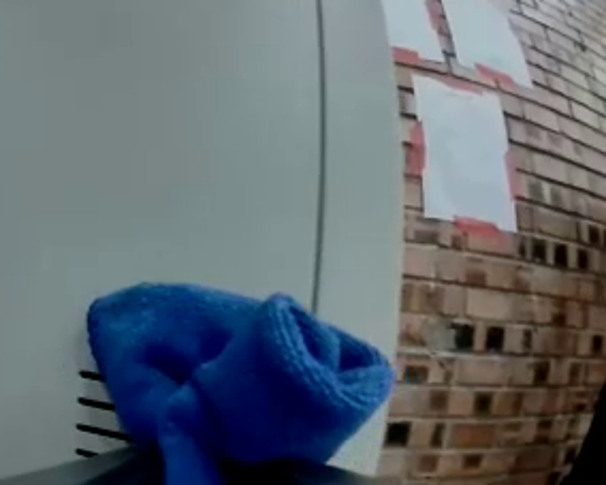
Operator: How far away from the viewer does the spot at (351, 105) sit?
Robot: Looks like 12.9 cm.
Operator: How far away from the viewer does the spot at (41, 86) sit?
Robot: Looks like 11.0 cm.
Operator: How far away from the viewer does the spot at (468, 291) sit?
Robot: Looks like 60.1 cm.
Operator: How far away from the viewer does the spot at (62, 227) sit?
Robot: Looks like 10.1 cm.
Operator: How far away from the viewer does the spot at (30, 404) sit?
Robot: Looks like 8.6 cm.
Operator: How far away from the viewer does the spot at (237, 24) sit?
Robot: Looks like 13.0 cm.
